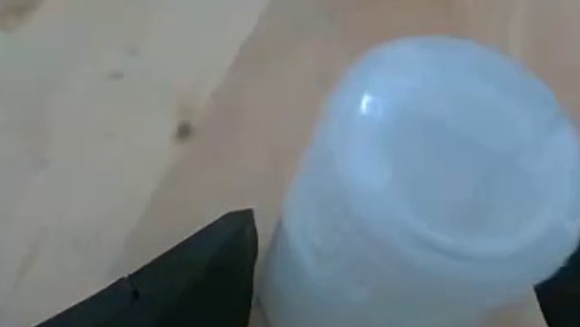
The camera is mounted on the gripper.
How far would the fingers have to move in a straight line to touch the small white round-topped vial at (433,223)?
4.6 cm

